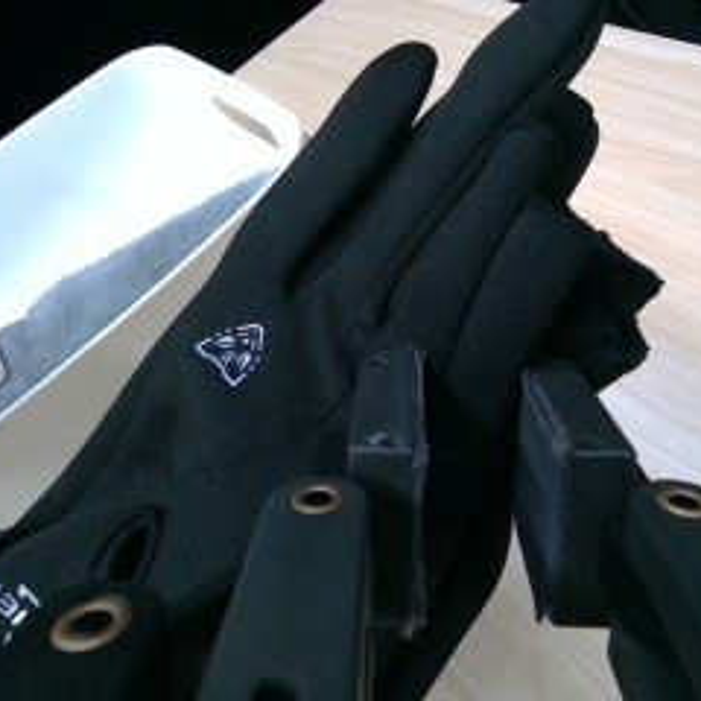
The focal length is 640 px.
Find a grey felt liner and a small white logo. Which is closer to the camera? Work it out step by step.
Grey felt liner: pixel (89, 299), depth ≈ 32.5 cm
Small white logo: pixel (229, 346), depth ≈ 11.6 cm
Comparison: 11.6 < 32.5
Closer: small white logo
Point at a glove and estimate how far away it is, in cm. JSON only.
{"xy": [416, 243], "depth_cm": 10.7}
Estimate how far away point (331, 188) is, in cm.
12.0
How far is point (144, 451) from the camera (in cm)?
11.5
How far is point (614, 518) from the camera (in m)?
0.073
